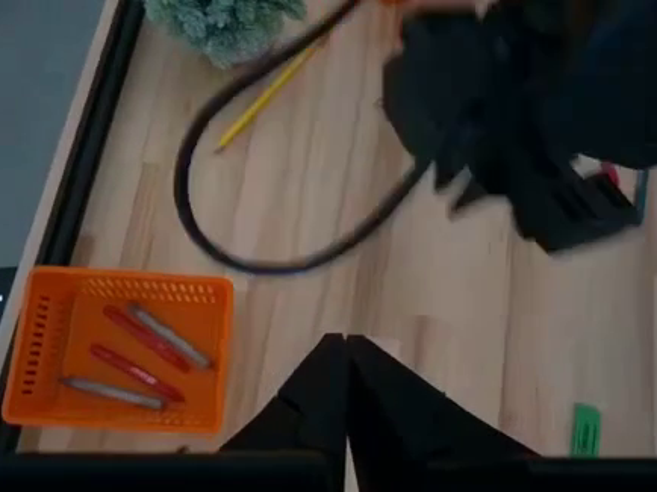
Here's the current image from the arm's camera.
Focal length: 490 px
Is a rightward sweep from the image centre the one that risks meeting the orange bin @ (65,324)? No.
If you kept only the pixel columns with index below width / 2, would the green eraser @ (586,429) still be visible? No.
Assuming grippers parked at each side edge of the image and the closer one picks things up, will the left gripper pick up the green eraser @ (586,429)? No.
